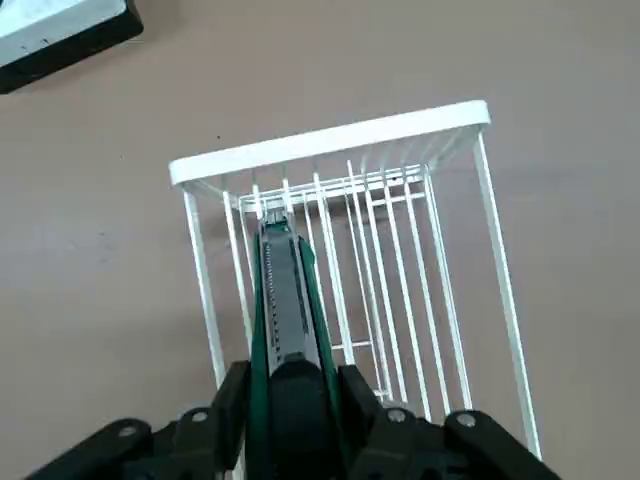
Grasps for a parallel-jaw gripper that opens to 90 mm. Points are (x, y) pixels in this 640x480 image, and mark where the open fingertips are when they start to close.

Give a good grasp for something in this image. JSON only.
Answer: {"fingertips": [[420, 238], [449, 232]]}

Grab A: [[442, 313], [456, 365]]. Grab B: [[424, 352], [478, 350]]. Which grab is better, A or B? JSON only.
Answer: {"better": "B", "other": "too_narrow"}

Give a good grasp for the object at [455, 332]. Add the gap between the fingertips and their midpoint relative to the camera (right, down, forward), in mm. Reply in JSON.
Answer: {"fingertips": [[434, 346], [467, 343]], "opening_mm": 30, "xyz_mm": [122, 98, 364]}

